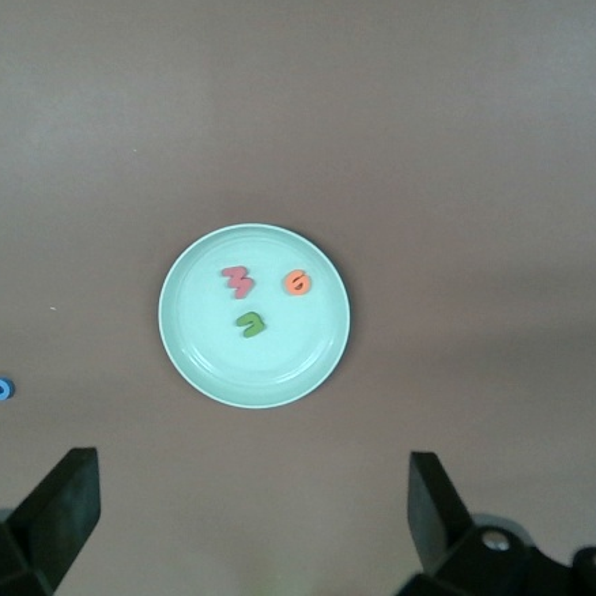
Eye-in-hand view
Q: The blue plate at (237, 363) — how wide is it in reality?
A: My estimate is 19.8 cm.
